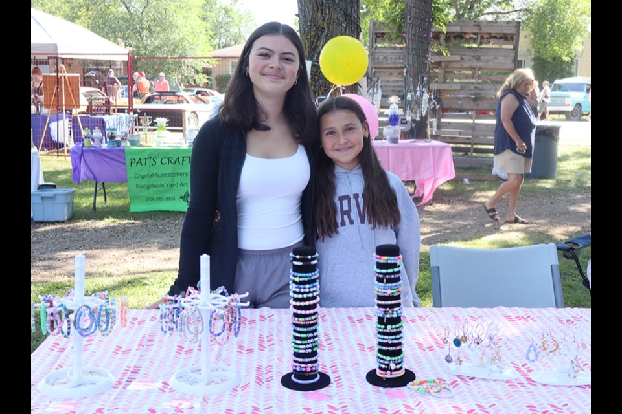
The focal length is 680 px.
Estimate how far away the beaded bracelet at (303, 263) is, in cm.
161.7
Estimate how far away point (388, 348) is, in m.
1.632
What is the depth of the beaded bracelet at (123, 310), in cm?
160.8
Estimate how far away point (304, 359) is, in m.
1.639
